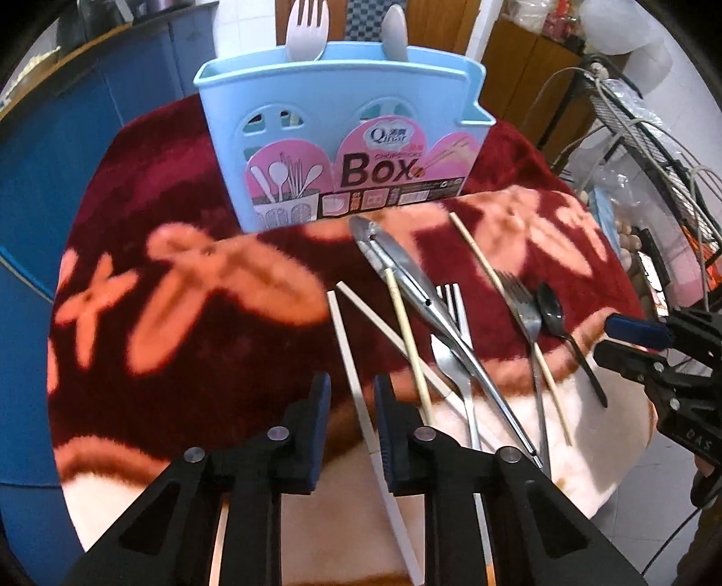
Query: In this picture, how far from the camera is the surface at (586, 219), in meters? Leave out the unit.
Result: 0.225
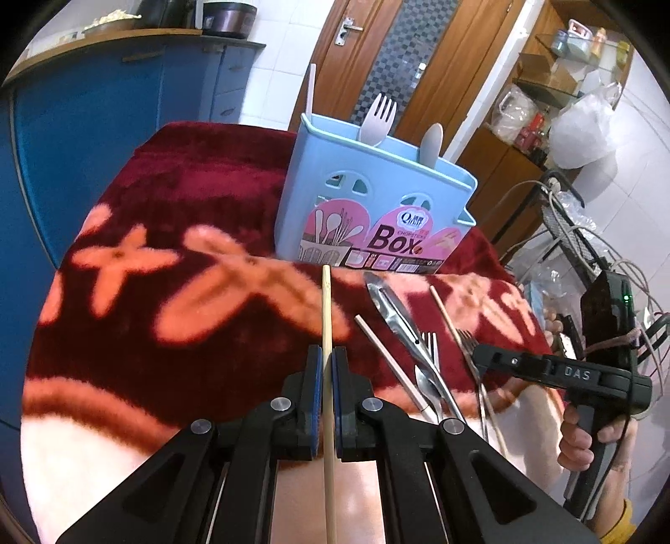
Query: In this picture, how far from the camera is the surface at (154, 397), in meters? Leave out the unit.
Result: 0.113
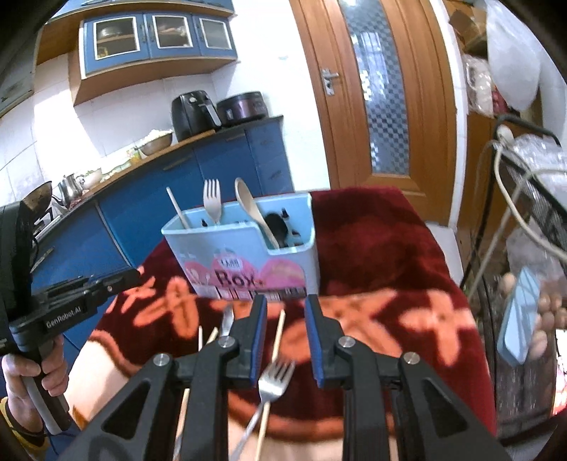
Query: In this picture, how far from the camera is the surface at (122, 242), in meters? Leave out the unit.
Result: 0.598
